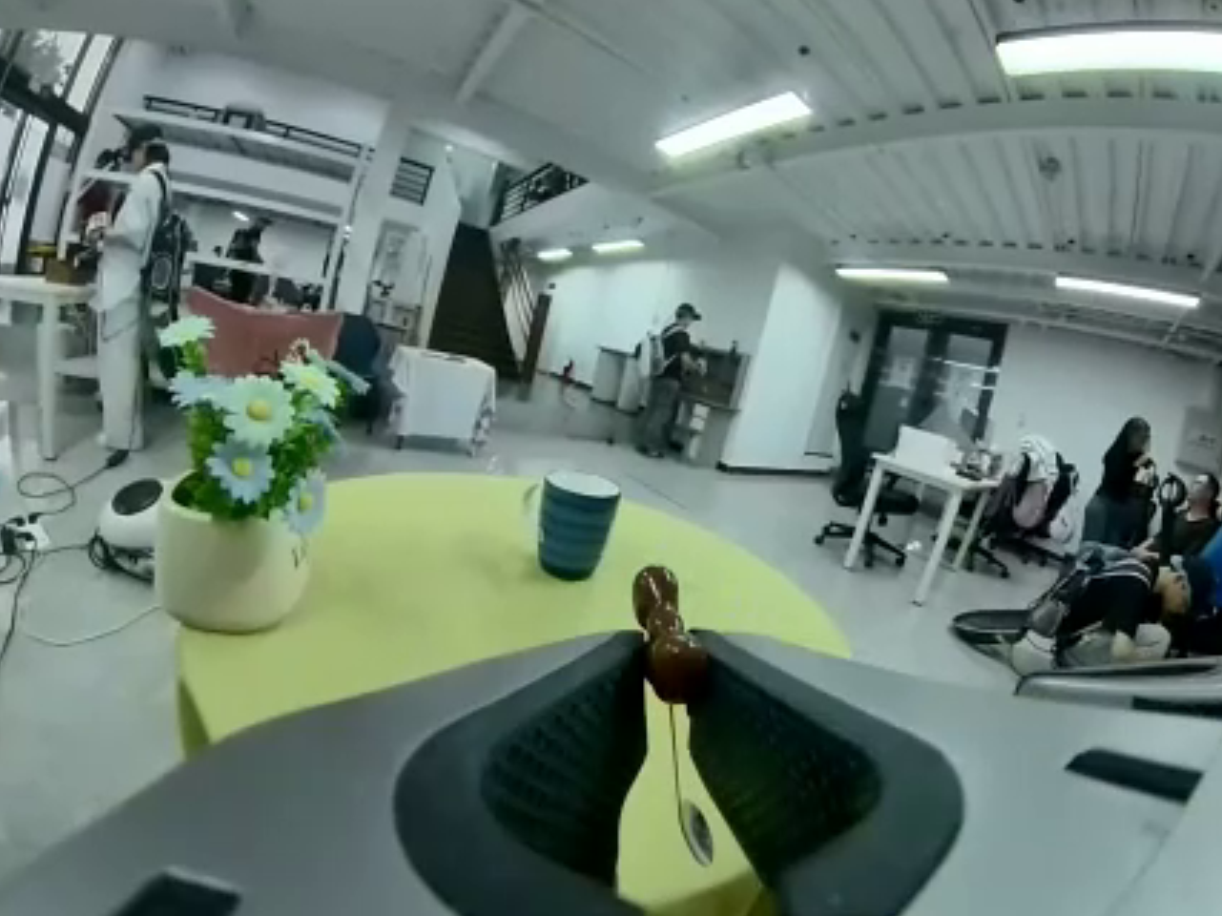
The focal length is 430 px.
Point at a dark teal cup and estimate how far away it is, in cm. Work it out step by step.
Pixel: (576, 525)
Endpoints: (540, 519), (607, 534)
Span in pixels = sqrt((607 - 540)^2 + (534 - 519)^2) = 69 px
True span: about 6.7 cm
Distance = focal length * true span / span in pixels = 430 * 6.7 / 69 = 41.8 cm
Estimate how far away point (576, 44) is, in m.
2.499
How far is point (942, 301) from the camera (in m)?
4.952
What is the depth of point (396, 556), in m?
0.365
